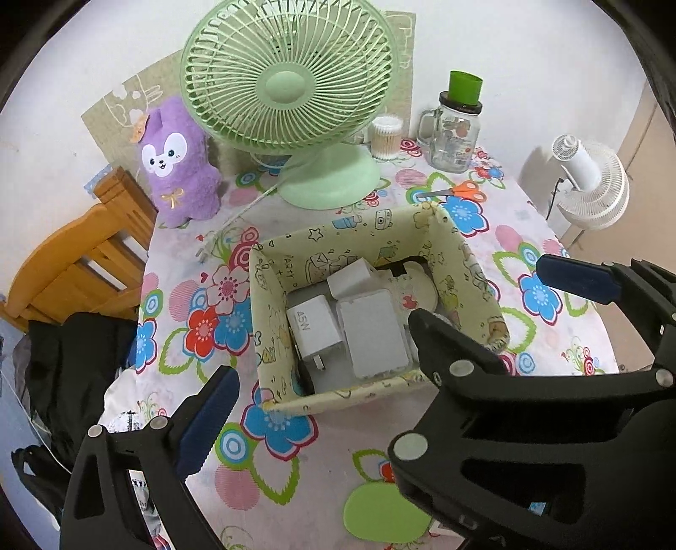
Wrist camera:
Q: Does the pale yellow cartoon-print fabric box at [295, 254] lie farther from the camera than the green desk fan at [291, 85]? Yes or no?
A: Yes
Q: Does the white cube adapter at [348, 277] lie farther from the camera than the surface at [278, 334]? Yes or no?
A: Yes
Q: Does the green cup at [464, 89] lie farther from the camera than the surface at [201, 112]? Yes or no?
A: Yes
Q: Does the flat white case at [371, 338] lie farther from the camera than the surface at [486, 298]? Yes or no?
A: Yes
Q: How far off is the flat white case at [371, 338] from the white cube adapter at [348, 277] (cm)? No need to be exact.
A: About 7 cm
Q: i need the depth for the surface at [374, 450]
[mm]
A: About 231 mm
